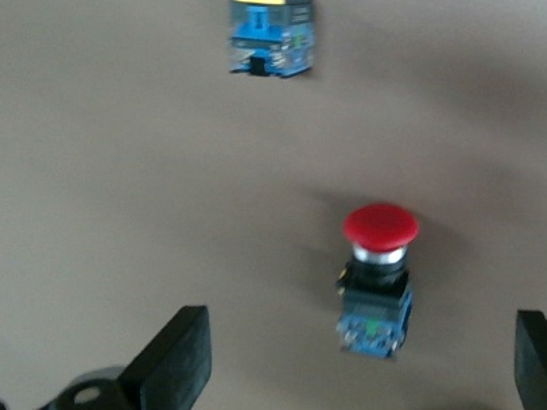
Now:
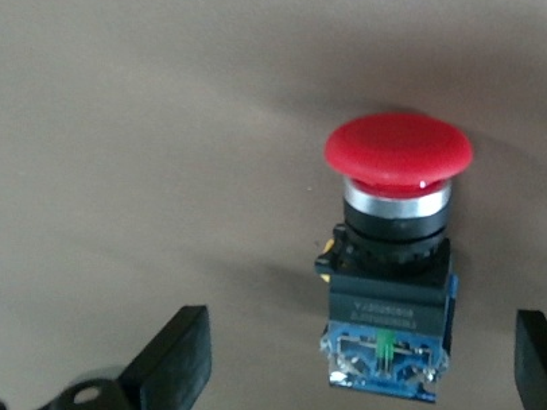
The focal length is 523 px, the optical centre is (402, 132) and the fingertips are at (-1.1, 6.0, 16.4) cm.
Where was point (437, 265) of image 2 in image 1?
[399, 286]
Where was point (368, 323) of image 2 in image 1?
[362, 316]
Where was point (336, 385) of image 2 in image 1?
[343, 349]
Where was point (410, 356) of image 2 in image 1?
[384, 334]
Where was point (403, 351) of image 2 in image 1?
[380, 331]
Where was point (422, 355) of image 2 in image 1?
[390, 334]
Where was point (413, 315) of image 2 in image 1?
[385, 313]
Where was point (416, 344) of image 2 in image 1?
[388, 328]
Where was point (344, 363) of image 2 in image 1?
[348, 338]
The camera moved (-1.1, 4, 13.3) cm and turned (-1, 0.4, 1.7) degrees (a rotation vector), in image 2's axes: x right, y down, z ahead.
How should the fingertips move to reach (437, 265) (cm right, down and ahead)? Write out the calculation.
Same point in image 1: (399, 286)
Lens distortion: small
Corrected for the turn = (399, 286) rotated by (1, -0.4, -1.7) degrees = (400, 276)
Shift in x = 400 − 437 = -37 px
Pixels from centre = 400 − 402 = -2 px
Depth = (focal length × move right − pixels from centre × move ahead) / shift = (523 × (-1.1) − (-2) × 13.3) / (-37) = (-575.3 − (-26.6)) / (-37) = -548.7 / (-37) = 14.8 cm
Right of the camera = (x − centre x) × depth / focal length = (437 − 402) × 14.8 / 523 = 1.0 cm
Down from the camera = (y − centre y) × depth / focal length = (265 − 132) × 14.8 / 523 = 3.8 cm
From the fingertips = (right, down, depth) − fingertips = (1.0, 3.8, 14.8) − (-1.1, 6.0, 16.4) = (2.1, -2.2, -1.6) cm
Between the fingers? no
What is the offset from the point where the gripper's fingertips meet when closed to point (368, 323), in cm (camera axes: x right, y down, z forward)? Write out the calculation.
Same point in image 1: (362, 316)
Lens distortion: small
Corrected for the turn = (362, 316) rotated by (1, -0.4, -1.7) degrees = (364, 307)
Shift in y = 307 − 323 = -16 px
Pixels from centre = 307 − 132 = 175 px
Depth = (focal length × move down − pixels from centre × move ahead) / shift = (523 × 4 − 175 × 13.3) / (-16) = (2092 − 2327.5) / (-16) = -235.5 / (-16) = 14.7 cm
Right of the camera = (x − centre x) × depth / focal length = (368 − 402) × 14.7 / 523 = -1.0 cm
Down from the camera = (y − centre y) × depth / focal length = (323 − 132) × 14.7 / 523 = 5.4 cm
From the fingertips = (right, down, depth) − fingertips = (-1.0, 5.4, 14.7) − (-1.1, 6.0, 16.4) = (0.1, -0.6, -1.7) cm
Between the fingers? yes
